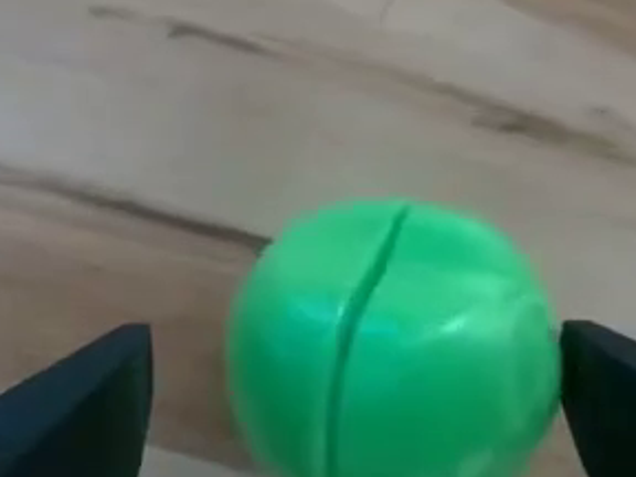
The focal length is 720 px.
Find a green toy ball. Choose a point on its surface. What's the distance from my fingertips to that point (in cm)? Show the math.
Where the fingertips would meet: at (357, 352), depth ≈ 10.9 cm
Green toy ball: at (394, 336), depth ≈ 9.5 cm
Forward = object depth - fingertip depth = 9.5 - 10.9 = -1.4 cm
Right of the fingertips ≈ 0.3 cm
Down from the fingertips ≈ -0.4 cm
Distance = √(forward² + right² + down²) = √((-1.4)² + 0.3² + (-0.4)²) = 1.5 cm
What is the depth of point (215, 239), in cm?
13.0
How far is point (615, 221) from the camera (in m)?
0.138
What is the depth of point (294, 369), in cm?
9.8
